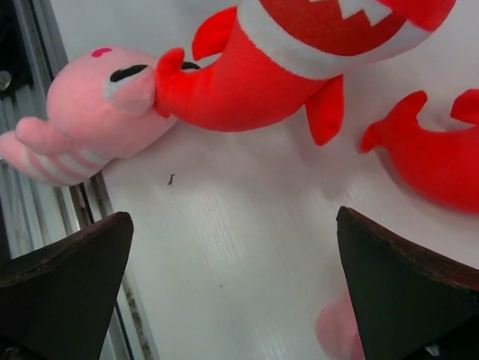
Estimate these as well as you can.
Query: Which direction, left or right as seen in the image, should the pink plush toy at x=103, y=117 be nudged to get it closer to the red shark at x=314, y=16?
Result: Right.
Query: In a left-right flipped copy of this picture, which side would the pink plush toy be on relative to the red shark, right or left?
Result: Right.
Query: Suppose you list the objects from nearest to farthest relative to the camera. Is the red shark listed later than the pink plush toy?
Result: No.
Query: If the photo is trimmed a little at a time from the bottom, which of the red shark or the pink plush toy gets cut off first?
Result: The pink plush toy.
